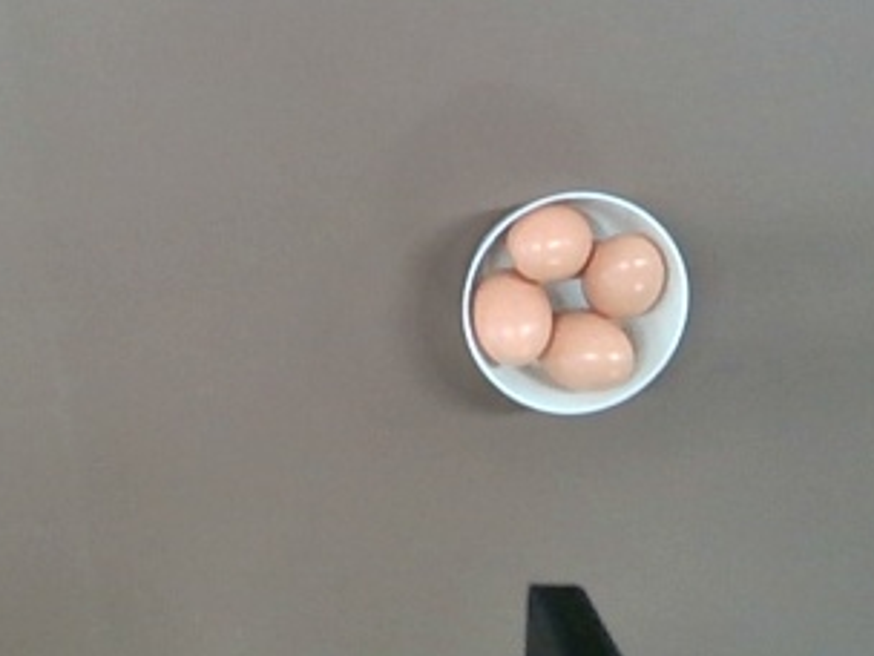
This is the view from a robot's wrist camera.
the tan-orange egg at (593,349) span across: 42 millimeters.
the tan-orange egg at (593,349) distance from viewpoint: 569 millimeters.
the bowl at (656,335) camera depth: 583 millimeters.
